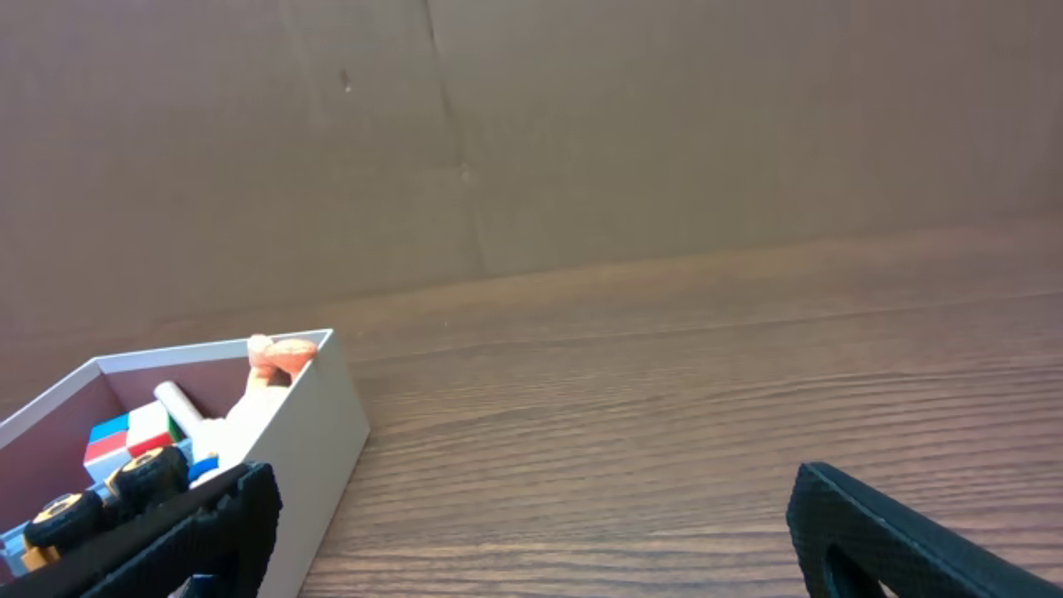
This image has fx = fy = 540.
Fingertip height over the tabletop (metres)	0.19
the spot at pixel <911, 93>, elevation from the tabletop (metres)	0.14
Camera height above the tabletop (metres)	0.26
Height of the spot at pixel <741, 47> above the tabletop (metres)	0.21
